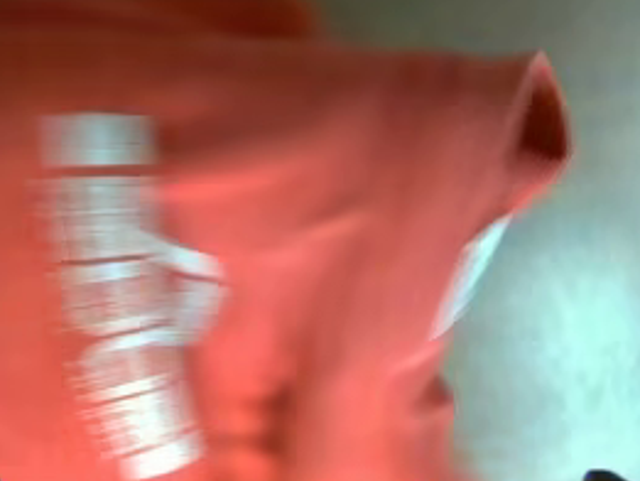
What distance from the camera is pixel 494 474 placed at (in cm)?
33.6

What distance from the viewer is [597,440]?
33.9cm

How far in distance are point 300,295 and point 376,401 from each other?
37mm

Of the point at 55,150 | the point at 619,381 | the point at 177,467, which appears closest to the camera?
the point at 55,150

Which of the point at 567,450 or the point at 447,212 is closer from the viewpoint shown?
the point at 447,212

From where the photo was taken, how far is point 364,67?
181mm

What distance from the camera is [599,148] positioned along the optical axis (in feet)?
0.914

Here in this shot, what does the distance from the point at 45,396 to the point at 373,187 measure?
100 mm

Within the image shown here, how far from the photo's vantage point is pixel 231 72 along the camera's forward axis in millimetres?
179

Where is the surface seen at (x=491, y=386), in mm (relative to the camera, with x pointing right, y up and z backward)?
(67, -57, -315)

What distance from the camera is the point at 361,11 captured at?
24.2 centimetres

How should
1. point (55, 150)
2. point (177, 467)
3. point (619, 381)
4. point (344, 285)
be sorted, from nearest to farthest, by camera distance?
point (55, 150), point (344, 285), point (177, 467), point (619, 381)

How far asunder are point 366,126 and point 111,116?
5.7 cm

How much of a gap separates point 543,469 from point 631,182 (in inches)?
5.12

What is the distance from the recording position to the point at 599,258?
0.980 feet

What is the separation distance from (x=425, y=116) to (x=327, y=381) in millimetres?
76

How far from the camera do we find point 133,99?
177 mm

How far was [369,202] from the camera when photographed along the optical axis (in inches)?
7.42

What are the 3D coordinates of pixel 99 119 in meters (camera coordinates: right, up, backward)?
(-0.049, 0.027, -0.176)

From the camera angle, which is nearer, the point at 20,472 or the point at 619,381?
the point at 20,472

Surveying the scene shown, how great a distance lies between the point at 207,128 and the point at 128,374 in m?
0.069

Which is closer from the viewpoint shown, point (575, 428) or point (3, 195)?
point (3, 195)

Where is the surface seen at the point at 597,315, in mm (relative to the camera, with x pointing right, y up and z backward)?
(107, -29, -310)
